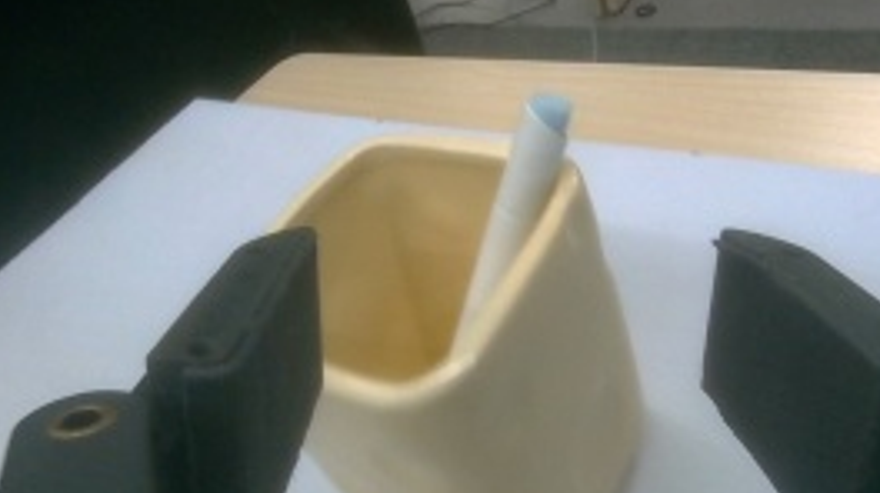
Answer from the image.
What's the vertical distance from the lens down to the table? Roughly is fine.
approx. 225 mm
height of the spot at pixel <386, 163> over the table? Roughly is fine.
approx. 106 mm
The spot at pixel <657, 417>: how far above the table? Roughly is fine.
approx. 0 mm
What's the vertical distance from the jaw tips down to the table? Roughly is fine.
approx. 146 mm
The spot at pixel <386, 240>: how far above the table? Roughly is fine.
approx. 80 mm
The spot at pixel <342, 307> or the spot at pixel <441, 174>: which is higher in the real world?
the spot at pixel <441, 174>
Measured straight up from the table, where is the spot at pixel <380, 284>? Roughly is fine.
approx. 67 mm
